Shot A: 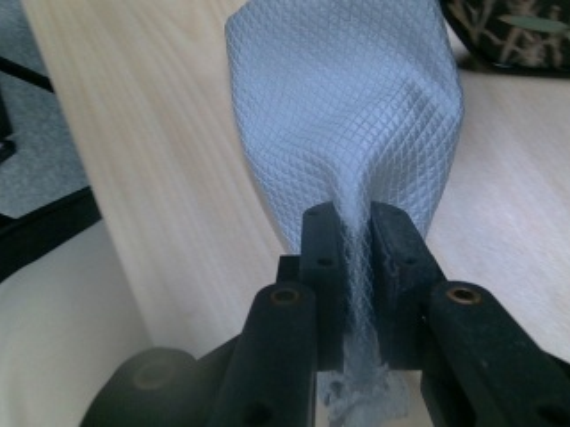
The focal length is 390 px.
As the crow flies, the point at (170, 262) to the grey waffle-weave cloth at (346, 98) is 9.7 centimeters.
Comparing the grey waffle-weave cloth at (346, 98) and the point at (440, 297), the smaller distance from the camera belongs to the point at (440, 297).
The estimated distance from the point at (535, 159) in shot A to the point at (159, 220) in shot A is 14.3 centimeters.
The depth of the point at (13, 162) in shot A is 107.5 centimeters.
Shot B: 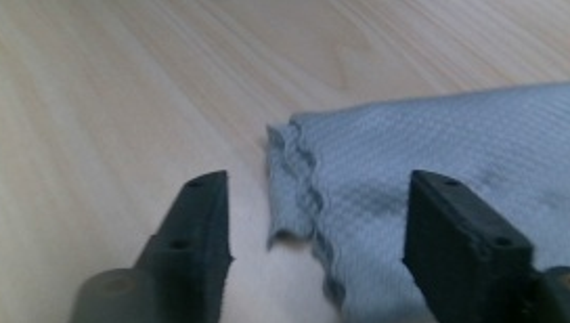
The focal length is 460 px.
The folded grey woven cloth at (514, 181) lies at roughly 14.8 centimeters from the camera.
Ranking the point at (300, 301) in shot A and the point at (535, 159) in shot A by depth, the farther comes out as the point at (535, 159) in shot A.
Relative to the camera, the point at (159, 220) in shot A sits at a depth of 16.3 centimeters.
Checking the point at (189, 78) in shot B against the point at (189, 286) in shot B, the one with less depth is the point at (189, 286) in shot B.
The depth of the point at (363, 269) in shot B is 13.2 centimeters.
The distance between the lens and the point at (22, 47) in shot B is 17.7 centimeters.
